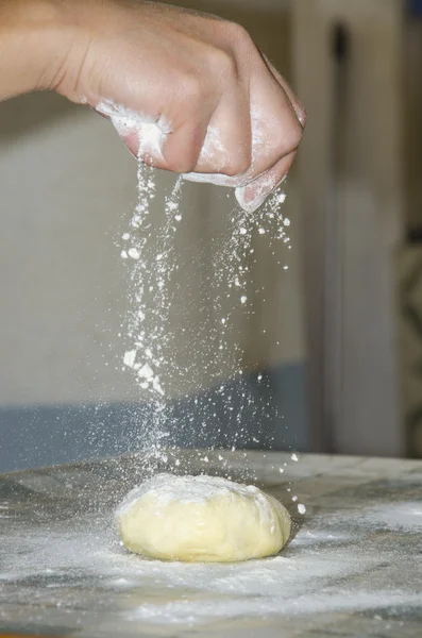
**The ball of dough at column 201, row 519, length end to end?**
Approximately 0.087 meters.

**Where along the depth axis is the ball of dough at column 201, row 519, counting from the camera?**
Approximately 0.719 meters.

